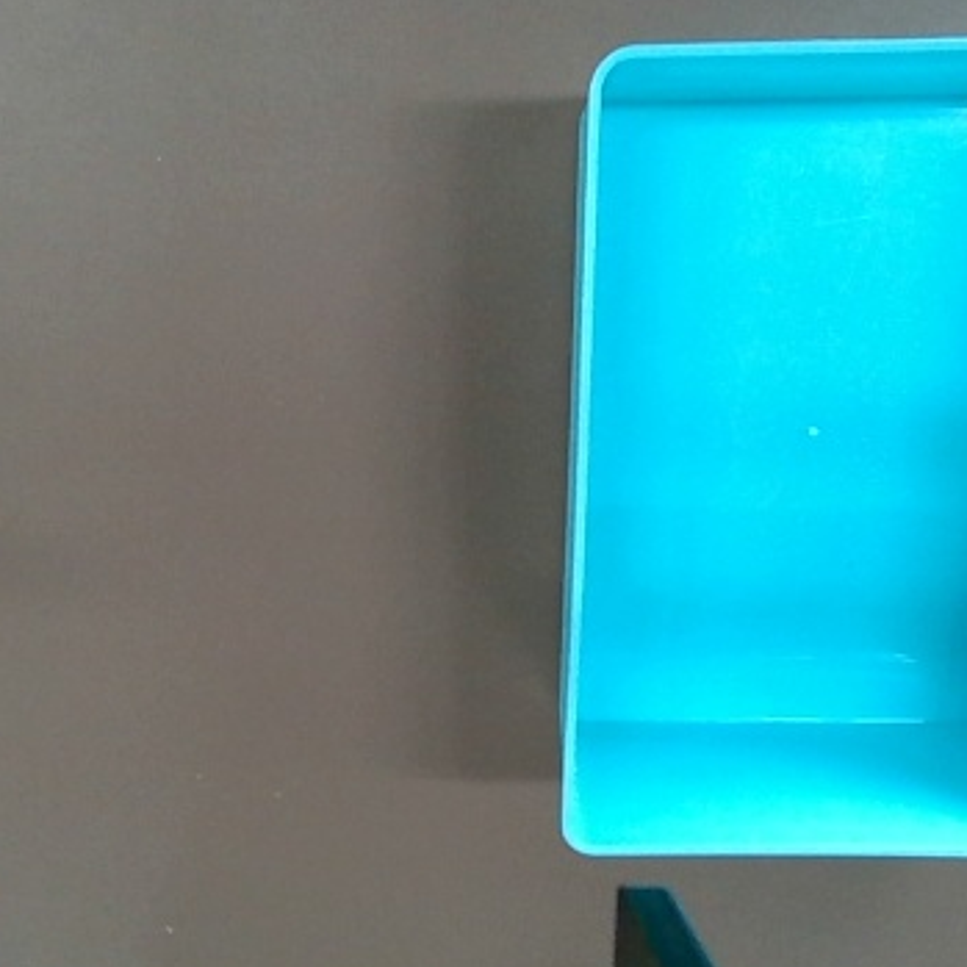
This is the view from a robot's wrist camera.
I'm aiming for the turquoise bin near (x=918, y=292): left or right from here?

right

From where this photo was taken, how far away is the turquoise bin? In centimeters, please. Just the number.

47.4

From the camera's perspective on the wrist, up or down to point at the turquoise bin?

up

